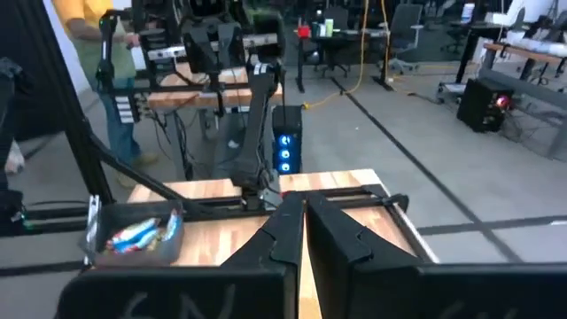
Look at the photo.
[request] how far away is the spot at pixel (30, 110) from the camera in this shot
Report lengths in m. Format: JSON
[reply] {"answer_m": 2.822}
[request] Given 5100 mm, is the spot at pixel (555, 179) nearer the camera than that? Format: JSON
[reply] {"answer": true}
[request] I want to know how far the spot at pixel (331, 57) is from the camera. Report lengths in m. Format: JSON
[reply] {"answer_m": 4.613}
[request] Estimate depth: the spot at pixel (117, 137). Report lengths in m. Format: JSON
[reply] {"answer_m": 2.057}
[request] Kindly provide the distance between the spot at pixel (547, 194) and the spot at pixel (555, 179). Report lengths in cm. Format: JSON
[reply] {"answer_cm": 31.1}
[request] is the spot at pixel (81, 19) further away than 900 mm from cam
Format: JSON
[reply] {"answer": true}
